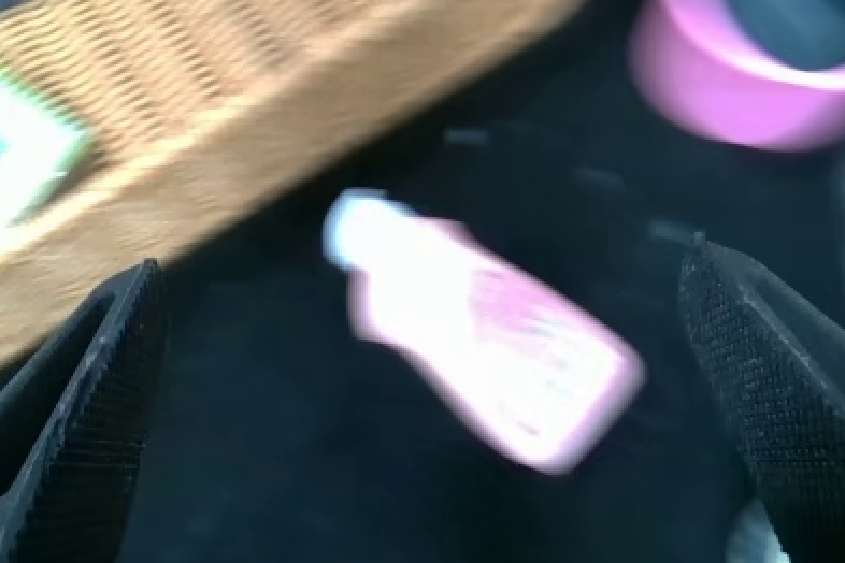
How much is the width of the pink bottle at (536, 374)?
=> approx. 0.049 m
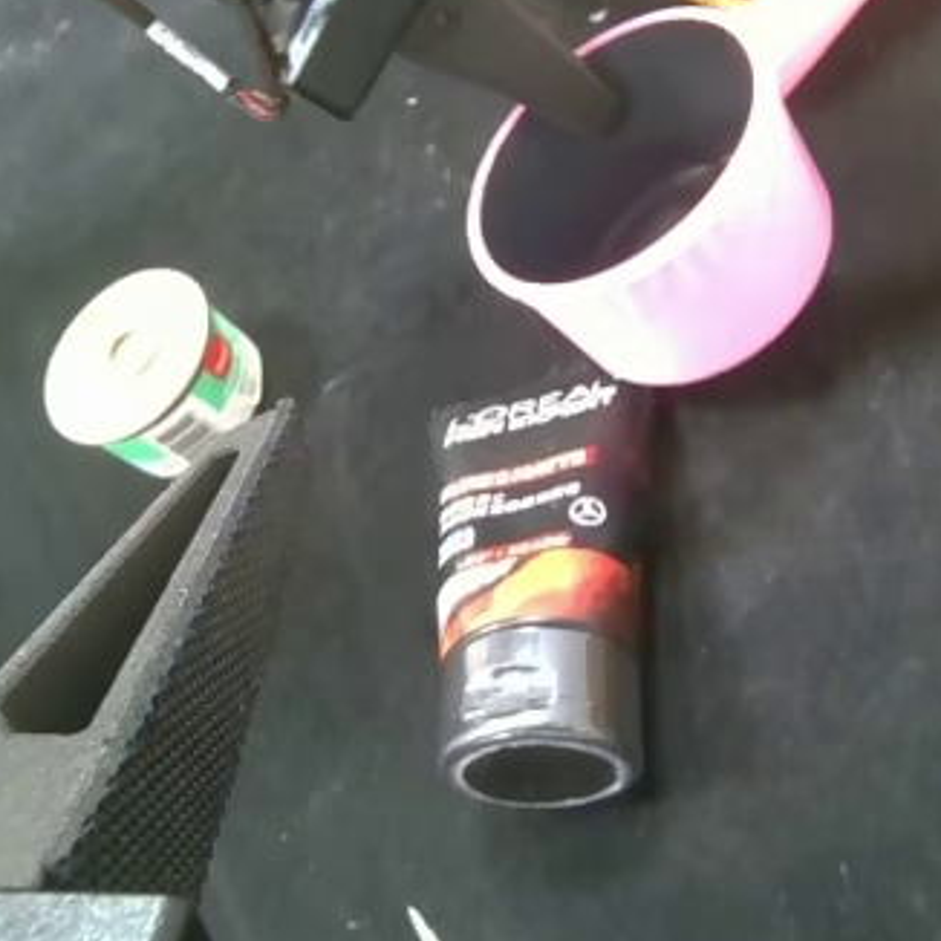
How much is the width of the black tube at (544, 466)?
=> approx. 0.050 m
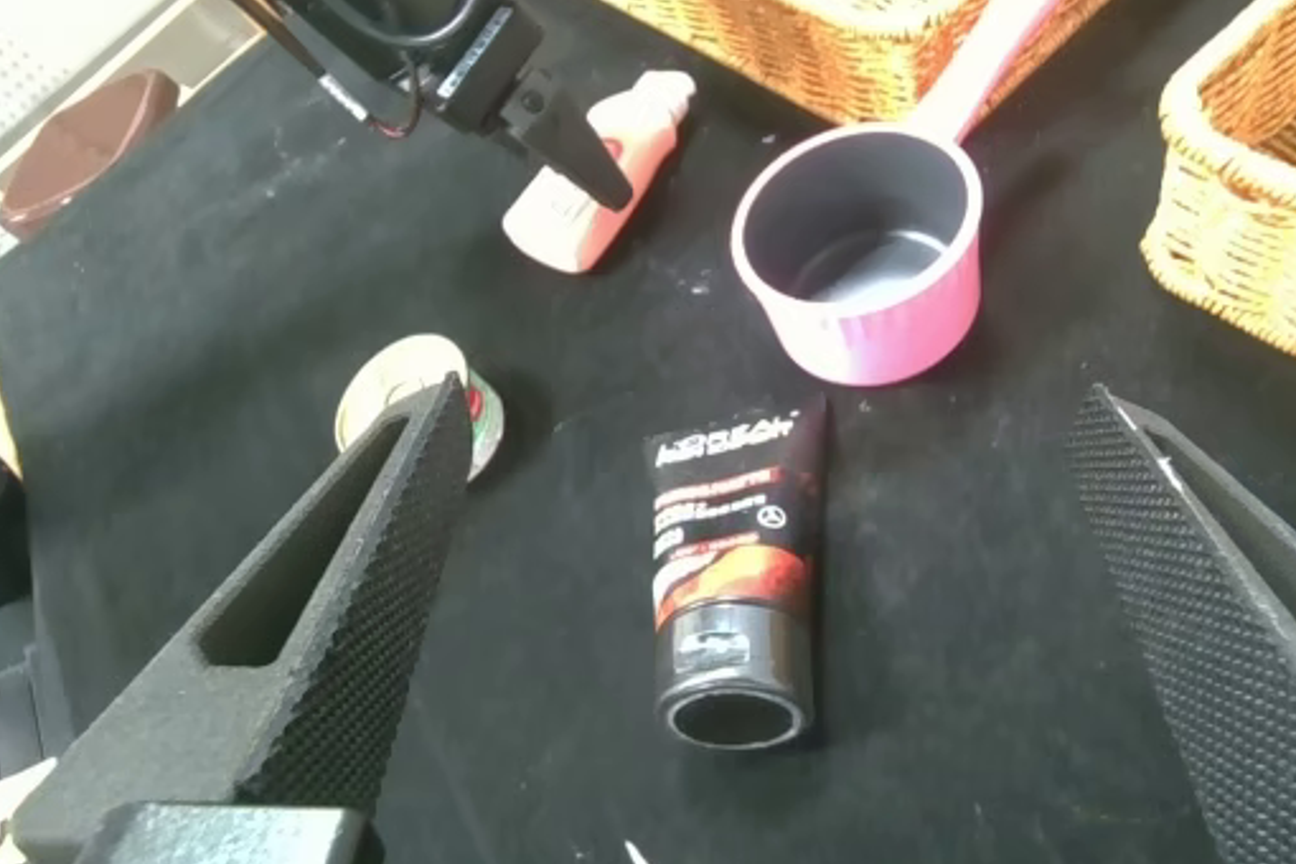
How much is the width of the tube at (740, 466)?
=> approx. 0.051 m
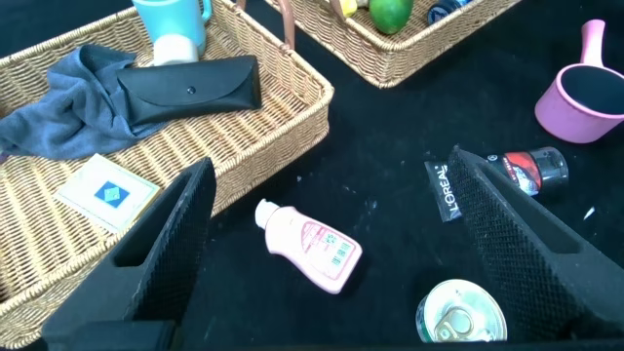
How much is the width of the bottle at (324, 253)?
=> approx. 0.044 m
